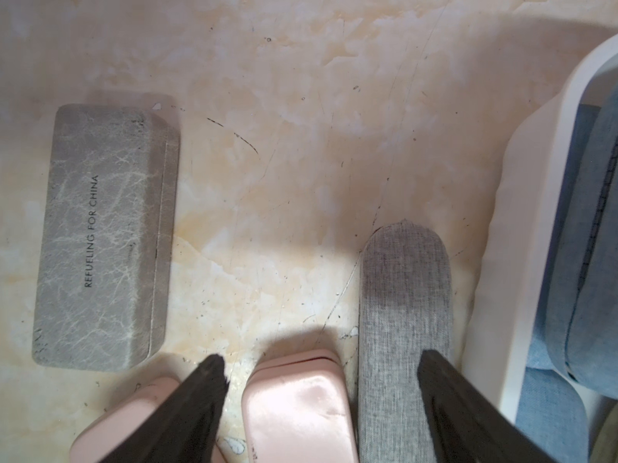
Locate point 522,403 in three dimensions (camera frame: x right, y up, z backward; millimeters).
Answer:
(129, -97, -153)

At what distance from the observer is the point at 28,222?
0.213 meters

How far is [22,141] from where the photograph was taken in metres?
0.217

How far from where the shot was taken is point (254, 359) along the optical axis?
197 millimetres

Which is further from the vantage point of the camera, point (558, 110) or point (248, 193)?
point (248, 193)

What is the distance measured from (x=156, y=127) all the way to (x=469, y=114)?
0.229m

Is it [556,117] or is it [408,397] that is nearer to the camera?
[556,117]

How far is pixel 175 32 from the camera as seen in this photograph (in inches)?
8.40

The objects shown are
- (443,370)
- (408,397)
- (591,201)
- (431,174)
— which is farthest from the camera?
(431,174)

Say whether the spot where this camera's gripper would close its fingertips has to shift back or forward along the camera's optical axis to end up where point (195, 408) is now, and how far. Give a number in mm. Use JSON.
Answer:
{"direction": "back", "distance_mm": 18}

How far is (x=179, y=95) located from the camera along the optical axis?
8.28 inches

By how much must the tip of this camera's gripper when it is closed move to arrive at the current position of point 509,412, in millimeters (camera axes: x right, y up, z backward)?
(91, -30, -24)

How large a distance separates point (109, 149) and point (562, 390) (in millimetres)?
318

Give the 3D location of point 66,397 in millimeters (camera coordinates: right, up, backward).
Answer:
(-183, -117, -204)

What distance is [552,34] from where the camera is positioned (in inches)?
7.65

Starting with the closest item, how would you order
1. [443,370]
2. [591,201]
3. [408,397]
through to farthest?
[443,370]
[591,201]
[408,397]

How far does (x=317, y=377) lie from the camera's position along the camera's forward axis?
0.544 ft

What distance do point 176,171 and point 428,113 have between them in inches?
7.90

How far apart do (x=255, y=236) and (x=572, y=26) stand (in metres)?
0.291

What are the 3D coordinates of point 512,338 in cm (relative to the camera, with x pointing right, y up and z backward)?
(9.6, -4.7, -12.0)

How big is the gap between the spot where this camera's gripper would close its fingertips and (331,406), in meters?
0.087

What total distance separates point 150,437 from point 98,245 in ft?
0.501

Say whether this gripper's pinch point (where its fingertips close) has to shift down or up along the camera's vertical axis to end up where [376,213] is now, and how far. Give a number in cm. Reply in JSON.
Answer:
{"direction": "up", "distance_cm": 6.3}

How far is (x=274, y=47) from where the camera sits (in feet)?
0.680

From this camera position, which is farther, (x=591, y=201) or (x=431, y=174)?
(x=431, y=174)

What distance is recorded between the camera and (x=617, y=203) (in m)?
0.117

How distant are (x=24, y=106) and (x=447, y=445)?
34.5cm
